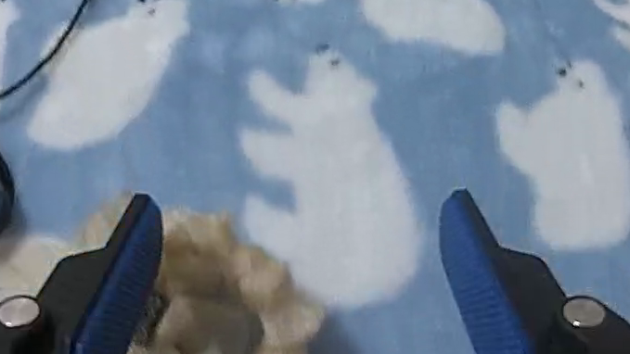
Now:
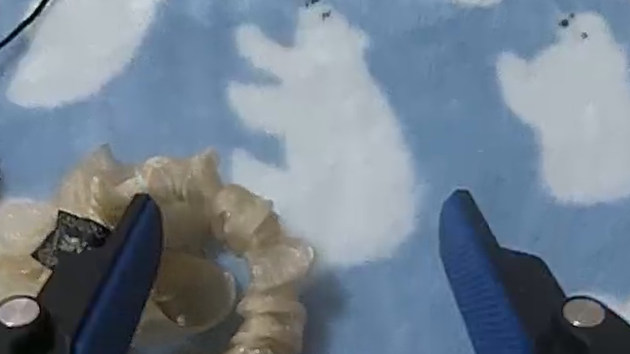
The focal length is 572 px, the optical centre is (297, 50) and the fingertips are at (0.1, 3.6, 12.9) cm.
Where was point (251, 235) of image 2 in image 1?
[265, 295]
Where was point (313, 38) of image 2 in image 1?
[322, 85]
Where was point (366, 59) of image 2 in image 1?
[373, 108]
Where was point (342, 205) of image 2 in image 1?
[350, 249]
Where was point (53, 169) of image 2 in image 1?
[74, 210]
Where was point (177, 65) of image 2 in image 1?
[192, 110]
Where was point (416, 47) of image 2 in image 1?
[420, 96]
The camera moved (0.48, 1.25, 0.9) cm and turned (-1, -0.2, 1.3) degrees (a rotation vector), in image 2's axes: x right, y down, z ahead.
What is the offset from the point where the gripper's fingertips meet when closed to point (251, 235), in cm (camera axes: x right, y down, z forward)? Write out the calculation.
In image 1: (265, 295)
Lens distortion: too large to triangulate
Estimated depth ≈ 11.6 cm
Right of the camera ≈ -1.0 cm
Down from the camera ≈ 3.9 cm
Offset = (right, down, depth) - fingertips = (-1.0, 3.9, 11.6) - (0.1, 3.6, 12.9) = (-1.1, 0.3, -1.3) cm
Is that point where the fingertips would close? yes
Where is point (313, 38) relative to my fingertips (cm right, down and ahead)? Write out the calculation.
In image 1: (322, 85)
Lens distortion: small
Corrected for the turn = (322, 85) rotated by (1, 0.2, -1.3) degrees = (325, 74)
Shift in y = 74 - 38 = 36 px
Pixels from centre = 74 - 50 = 24 px
Depth = (focal length * move down - pixels from centre * move ahead) / shift = (572 * 1.25 - 24 * 0.9) / 36 = (715 - 21.6) / 36 = 693.4 / 36 = 19.3 cm
Right of the camera = (x - centre x) * depth / focal length = (313 - 297) * 19.3 / 572 = 0.5 cm
Down from the camera = (y - centre y) * depth / focal length = (38 - 50) * 19.3 / 572 = -0.4 cm
Offset = (right, down, depth) - fingertips = (0.5, -0.4, 19.3) - (0.1, 3.6, 12.9) = (0.4, -4.0, 6.4) cm
Is that point where the fingertips would close? no
